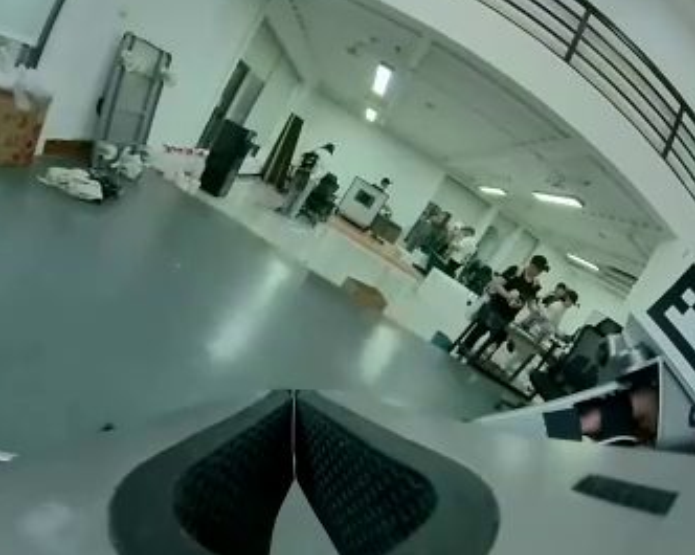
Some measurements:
(1) What's the depth of the surface at (193, 306) in this frame?
Solution: around 139 centimetres
(2) How much distance separates the camera from the surface at (225, 99)?
Solution: around 396 centimetres
(3) Does the surface at (300, 76) sit beyond the 300 centimetres mark from the camera? Reply YES or NO.
Solution: YES
(4) Which sits closer to the camera, the surface at (74, 158) or the surface at (407, 156), in this frame?
Solution: the surface at (74, 158)
(5) How far from the camera would you say the surface at (509, 103) is?
Solution: around 308 centimetres
(6) Find out if the surface at (155, 235) is farther than 70 centimetres from the camera
Reply YES or NO.
Solution: YES
(7) need distance the surface at (300, 76) to the surface at (193, 306)
Solution: around 597 centimetres
